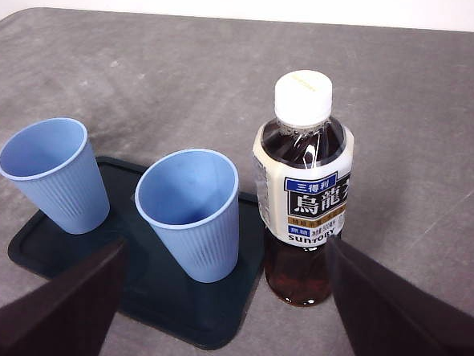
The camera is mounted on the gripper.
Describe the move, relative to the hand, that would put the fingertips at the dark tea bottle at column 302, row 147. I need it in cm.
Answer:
Right by 4.2 centimetres, up by 0.6 centimetres, forward by 8.7 centimetres.
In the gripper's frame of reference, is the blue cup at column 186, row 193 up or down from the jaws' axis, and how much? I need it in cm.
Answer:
Down by 7.8 centimetres.
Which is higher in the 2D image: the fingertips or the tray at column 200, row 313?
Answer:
The fingertips.
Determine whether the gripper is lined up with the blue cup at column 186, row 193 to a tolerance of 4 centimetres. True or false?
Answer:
False.
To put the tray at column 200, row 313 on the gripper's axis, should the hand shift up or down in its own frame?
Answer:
Down.
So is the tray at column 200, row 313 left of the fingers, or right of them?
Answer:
Left.
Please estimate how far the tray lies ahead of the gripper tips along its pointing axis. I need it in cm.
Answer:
14.4 centimetres.
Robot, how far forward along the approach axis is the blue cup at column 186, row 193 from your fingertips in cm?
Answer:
20.2 centimetres.
